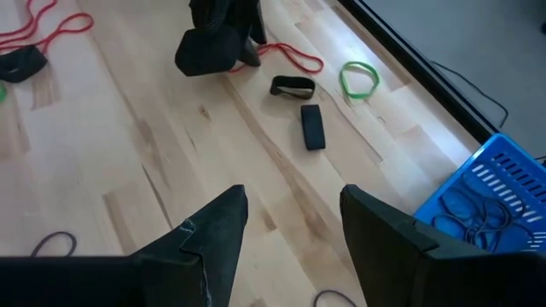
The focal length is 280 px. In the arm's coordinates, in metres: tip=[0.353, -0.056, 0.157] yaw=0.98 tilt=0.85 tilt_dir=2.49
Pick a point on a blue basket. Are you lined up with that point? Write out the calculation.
Blue basket: pixel (501, 171)
Where the gripper would land, going straight down: (271, 256)
Gap right in the picture ≈ 0.241 m
Gap up in the picture ≈ 0.084 m
Picture right, in the arm's axes = (cos(yaw), sin(yaw)) = (cos(0.98), sin(0.98)) = (0.557, 0.830)
Picture up, in the arm's axes = (-sin(yaw), cos(yaw)) = (-0.830, 0.557)
Move = gap right · picture right + gap up · picture up = 0.241 · (0.557, 0.830) + 0.084 · (-0.830, 0.557) = (0.065, 0.247) m
Goal = tip + move = (0.353, -0.056) + (0.065, 0.247) = (0.418, 0.191) m
Distance to move = √(0.065² + 0.247²) = 0.255 m
Lined up (within 0.02 m)? 0.255 ≥ 0.02, so no
